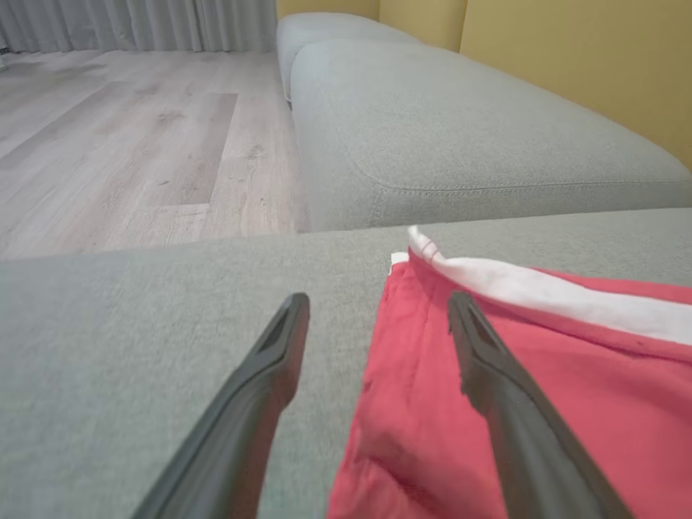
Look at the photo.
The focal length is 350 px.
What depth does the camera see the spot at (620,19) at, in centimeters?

approx. 64.0 centimeters

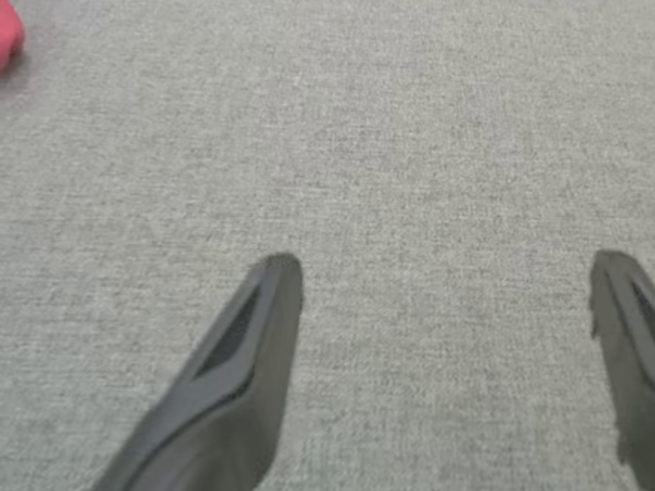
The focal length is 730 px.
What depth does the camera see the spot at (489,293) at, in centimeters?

approx. 17.1 centimeters

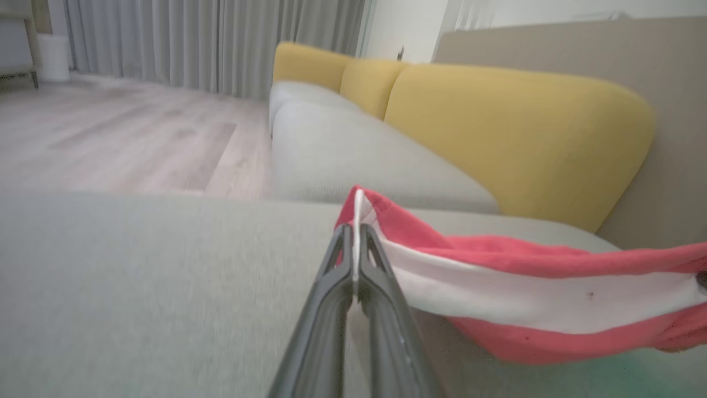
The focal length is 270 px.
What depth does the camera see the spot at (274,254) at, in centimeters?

approx. 26.3 centimeters

